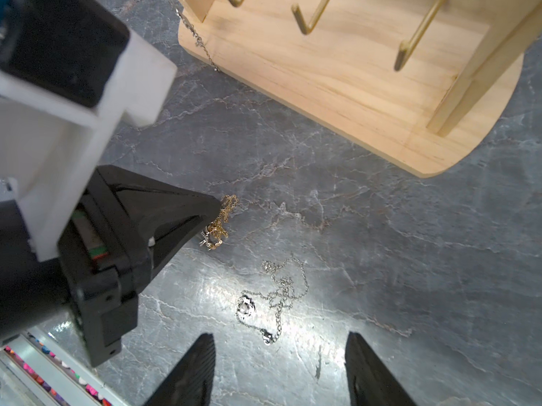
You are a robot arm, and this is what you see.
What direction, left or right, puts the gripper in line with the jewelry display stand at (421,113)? Right
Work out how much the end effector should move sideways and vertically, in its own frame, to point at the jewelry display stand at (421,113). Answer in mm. Right by 86 millimeters and up by 71 millimeters
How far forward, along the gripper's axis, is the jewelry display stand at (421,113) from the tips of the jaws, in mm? Approximately 95 millimeters
